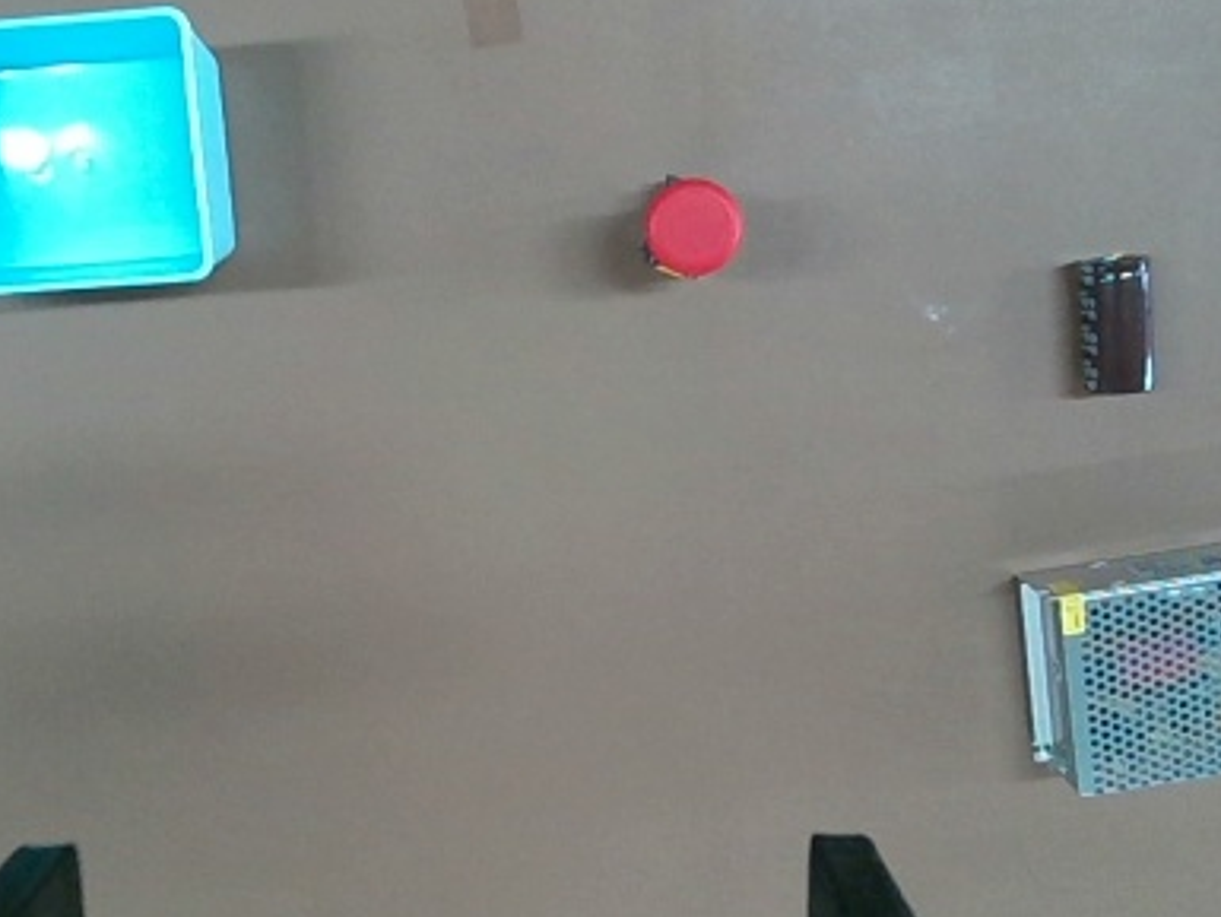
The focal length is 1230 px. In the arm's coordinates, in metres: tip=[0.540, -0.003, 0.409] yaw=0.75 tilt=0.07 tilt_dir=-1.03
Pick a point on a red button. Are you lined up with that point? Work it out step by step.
Red button: pixel (692, 214)
Where the gripper would land: (521, 395)
Error right in the picture ≈ 0.072 m
Error up in the picture ≈ 0.083 m
Picture right, in the arm's axes = (cos(yaw), sin(yaw)) = (cos(0.75), sin(0.75)) = (0.732, 0.682)
Picture up, in the arm's axes = (-sin(yaw), cos(yaw)) = (-0.682, 0.732)
Move = error right · picture right + error up · picture up = 0.072 · (0.732, 0.682) + 0.083 · (-0.682, 0.732) = (-0.004, 0.110) m
Goal = tip + move = (0.540, -0.003) + (-0.004, 0.110) = (0.536, 0.107) m
Length of the move = √((-0.004)² + 0.110²) = 0.110 m
Lined up (within 0.02 m)? 0.110 ≥ 0.02, so no
